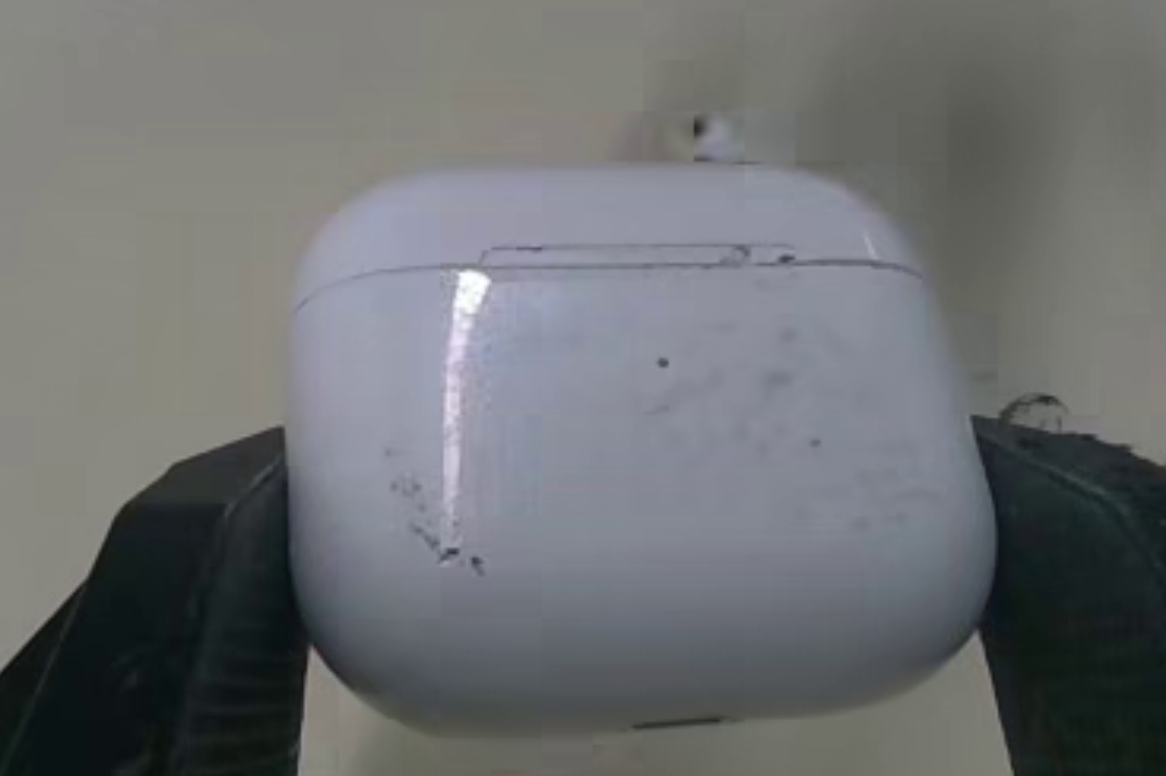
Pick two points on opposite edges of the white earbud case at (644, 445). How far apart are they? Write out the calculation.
True size: about 4.7 cm
Edge pixels: (286, 463), (969, 430)
Size in the image = sqrt((969 - 286)^2 + (463 - 430)^2) = 684 px
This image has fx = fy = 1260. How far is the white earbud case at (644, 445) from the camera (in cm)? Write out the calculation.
Depth = focal length * true size / size in the image = 1260 * 4.7 / 684 = 8.7 cm
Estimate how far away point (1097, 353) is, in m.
0.232
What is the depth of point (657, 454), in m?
0.082
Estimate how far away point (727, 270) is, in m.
0.090
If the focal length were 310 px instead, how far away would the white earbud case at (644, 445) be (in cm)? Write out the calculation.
Depth = focal length * true size / size in the image = 310 * 4.7 / 684 = 2.1 cm
